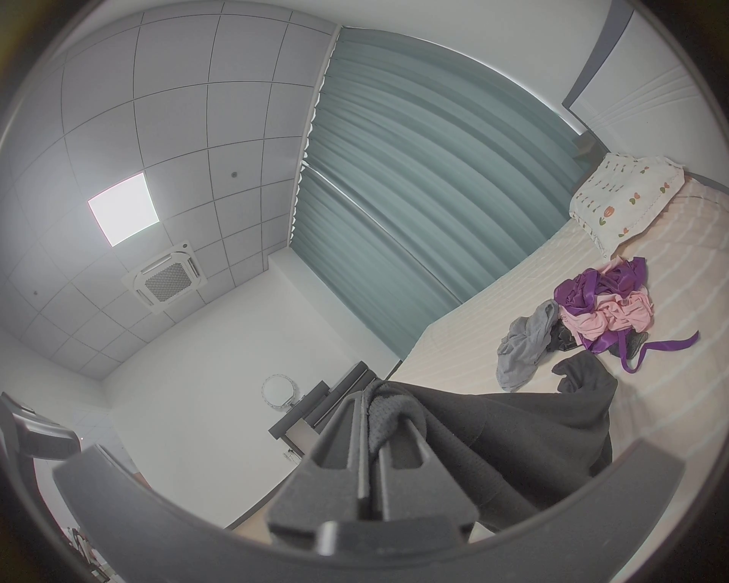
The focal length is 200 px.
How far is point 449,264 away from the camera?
1761mm

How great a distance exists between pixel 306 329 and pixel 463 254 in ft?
8.390

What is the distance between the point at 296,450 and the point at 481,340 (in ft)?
8.850

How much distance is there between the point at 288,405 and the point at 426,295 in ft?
8.038

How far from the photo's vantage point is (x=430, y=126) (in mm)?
1216

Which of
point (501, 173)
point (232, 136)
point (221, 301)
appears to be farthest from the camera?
point (221, 301)

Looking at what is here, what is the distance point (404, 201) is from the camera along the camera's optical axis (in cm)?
171.9

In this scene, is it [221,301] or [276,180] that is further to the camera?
[221,301]

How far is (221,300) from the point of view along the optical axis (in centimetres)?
290.2

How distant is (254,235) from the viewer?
2632 mm

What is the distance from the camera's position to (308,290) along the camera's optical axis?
320.7cm

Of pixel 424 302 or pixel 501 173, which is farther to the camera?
pixel 424 302

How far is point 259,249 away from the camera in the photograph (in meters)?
2.962

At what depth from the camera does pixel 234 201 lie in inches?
76.48

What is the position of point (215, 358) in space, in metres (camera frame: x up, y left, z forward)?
(-1.018, 2.261, 2.457)

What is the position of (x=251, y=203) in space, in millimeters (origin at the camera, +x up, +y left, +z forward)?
(1127, 1436, 2165)

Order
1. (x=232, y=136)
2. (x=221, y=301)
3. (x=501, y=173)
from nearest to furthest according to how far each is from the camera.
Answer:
(x=501, y=173) → (x=232, y=136) → (x=221, y=301)

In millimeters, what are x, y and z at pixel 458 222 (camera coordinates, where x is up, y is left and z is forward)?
(586, -801, 1509)

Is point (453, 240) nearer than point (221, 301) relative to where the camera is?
Yes

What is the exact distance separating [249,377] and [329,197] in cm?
276.4

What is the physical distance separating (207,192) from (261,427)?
3.028m

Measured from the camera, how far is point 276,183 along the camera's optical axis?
2.231 meters

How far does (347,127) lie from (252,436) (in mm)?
3960
